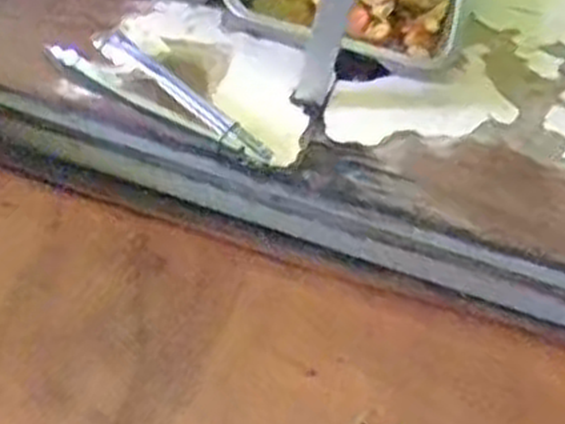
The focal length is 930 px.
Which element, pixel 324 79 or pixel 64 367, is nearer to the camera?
pixel 64 367

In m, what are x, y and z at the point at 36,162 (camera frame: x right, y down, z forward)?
(-0.198, -0.040, 0.729)

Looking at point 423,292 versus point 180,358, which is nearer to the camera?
point 180,358

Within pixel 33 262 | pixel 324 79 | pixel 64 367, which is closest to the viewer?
pixel 64 367

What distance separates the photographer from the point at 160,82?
29.21 inches

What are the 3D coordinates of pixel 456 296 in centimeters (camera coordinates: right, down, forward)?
(12.5, 6.2, 71.3)

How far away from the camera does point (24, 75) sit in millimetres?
737

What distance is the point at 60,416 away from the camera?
57.3cm

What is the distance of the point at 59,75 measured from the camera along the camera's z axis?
0.735m

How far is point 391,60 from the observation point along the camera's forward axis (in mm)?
809

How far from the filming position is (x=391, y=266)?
2.344ft

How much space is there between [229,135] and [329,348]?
0.577 feet

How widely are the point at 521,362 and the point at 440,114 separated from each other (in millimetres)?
220

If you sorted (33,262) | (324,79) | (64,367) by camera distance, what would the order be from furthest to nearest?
(324,79), (33,262), (64,367)

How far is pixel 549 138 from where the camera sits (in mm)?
800

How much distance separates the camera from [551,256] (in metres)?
0.701

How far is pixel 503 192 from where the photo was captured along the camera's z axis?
2.403 feet

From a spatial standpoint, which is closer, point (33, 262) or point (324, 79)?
point (33, 262)

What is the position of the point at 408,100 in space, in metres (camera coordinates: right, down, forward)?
(0.103, -0.094, 0.802)

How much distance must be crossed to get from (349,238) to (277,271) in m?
0.059

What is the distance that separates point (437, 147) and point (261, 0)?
23.3 centimetres

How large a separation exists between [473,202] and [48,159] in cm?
33.0

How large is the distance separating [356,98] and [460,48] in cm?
13.3
